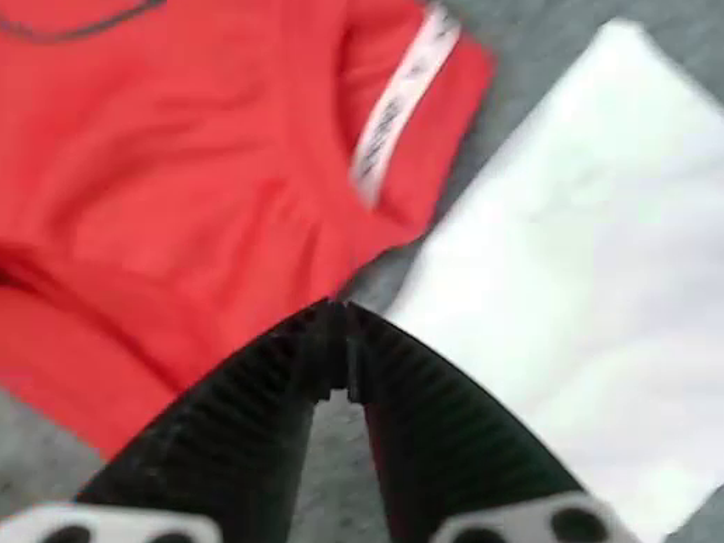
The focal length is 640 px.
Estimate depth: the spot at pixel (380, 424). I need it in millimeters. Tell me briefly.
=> In camera coordinates, the spot at pixel (380, 424) has a depth of 105 mm.
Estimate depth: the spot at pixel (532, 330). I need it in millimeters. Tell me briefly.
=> In camera coordinates, the spot at pixel (532, 330) has a depth of 230 mm.
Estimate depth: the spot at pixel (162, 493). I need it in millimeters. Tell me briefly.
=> In camera coordinates, the spot at pixel (162, 493) has a depth of 85 mm.
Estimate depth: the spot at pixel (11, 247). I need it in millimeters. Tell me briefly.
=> In camera coordinates, the spot at pixel (11, 247) has a depth of 219 mm.
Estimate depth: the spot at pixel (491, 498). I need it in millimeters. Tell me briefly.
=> In camera coordinates, the spot at pixel (491, 498) has a depth of 84 mm.
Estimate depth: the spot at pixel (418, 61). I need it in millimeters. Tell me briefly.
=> In camera coordinates, the spot at pixel (418, 61) has a depth of 196 mm.
